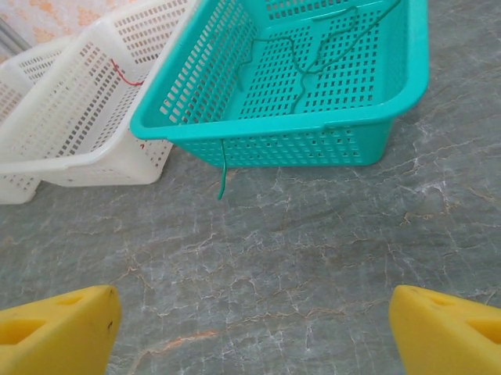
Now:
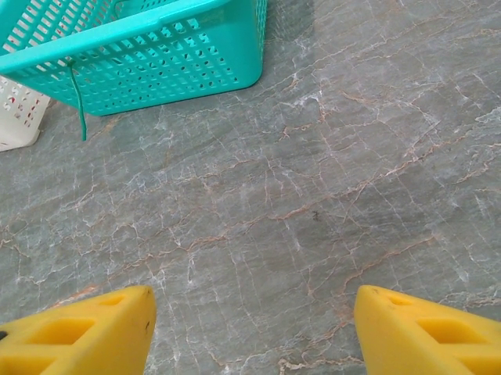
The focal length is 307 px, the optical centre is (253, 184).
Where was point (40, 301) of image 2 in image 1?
[163, 333]
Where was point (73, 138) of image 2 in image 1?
[192, 183]
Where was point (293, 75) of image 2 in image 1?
[414, 160]
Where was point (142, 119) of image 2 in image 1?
[260, 178]
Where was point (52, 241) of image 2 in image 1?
[173, 278]
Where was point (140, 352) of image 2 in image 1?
on the gripper
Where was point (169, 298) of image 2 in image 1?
[287, 360]
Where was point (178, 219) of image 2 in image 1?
[296, 284]
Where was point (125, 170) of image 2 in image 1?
[243, 225]
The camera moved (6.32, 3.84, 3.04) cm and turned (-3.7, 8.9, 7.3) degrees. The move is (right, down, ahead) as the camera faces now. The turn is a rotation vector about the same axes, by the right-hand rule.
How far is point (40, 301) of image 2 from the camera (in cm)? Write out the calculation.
Match in image 1: (163, 333)
Lens distortion: small
With the camera's turn undone = (163, 333) rotated by (3.7, -8.9, -7.3) degrees = (132, 330)
Shift in x = 132 - 40 = 92 px
Pixels from centre = 132 - 253 = -121 px
Depth = (focal length · move right - pixels from centre · move ahead) / shift = (307 · 6.32 - (-121) · 3.04) / 92 = (1940.24 - (-367.84)) / 92 = 2308.08 / 92 = 25.1 cm
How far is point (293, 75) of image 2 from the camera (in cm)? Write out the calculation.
Match in image 1: (414, 160)
Lens distortion: small
With the camera's turn undone = (414, 160) rotated by (3.7, -8.9, -7.3) degrees = (353, 126)
Shift in x = 353 - 293 = 60 px
Pixels from centre = 353 - 253 = 100 px
Depth = (focal length · move right - pixels from centre · move ahead) / shift = (307 · 6.32 - 100 · 3.04) / 60 = (1940.24 - 304) / 60 = 1636.24 / 60 = 27.3 cm
